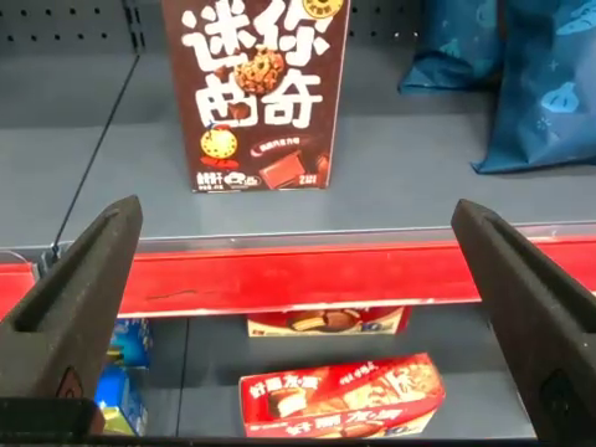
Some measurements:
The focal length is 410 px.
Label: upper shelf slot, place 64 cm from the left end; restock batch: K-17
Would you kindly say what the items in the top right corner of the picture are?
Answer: Blue snack-style bags
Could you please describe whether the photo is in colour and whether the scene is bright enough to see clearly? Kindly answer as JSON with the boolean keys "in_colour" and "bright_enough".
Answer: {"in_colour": true, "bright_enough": true}
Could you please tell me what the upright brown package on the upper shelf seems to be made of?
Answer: Thin cardboard
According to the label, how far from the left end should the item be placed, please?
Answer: The item should be placed 64 cm from the left end.
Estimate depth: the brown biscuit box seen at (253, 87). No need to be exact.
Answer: Around 9 inches.
